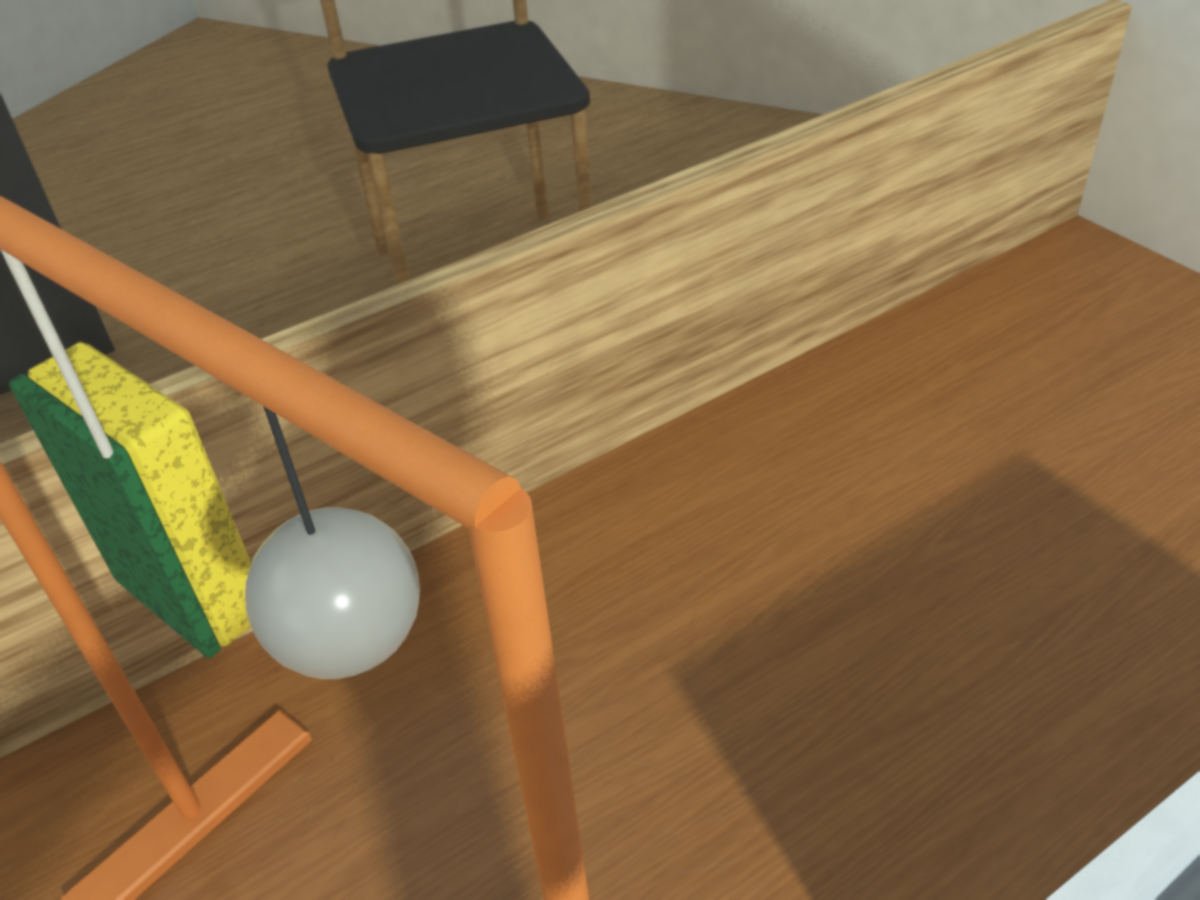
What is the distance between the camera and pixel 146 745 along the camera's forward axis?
0.616m

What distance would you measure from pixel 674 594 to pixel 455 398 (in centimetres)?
20.9

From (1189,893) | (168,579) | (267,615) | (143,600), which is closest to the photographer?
(267,615)

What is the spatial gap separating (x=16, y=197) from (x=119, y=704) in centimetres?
176.5

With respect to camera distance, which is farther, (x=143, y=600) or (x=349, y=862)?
(x=349, y=862)

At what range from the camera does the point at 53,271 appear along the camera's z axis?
263mm

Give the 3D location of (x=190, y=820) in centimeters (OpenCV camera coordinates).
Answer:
(-24.7, 22.3, 66.8)

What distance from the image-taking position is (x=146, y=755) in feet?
2.045

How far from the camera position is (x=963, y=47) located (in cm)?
263.7

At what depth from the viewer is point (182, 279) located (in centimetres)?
250.0

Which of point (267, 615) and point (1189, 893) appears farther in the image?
point (1189, 893)

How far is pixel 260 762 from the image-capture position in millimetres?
695

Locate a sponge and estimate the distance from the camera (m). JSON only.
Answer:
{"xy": [144, 495], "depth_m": 0.356}

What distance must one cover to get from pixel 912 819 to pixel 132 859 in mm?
460

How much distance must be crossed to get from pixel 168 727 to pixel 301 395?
0.596 meters

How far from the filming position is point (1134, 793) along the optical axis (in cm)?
65.6

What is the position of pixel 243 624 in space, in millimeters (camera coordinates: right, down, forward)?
(-133, 65, 414)

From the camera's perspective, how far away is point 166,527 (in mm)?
369
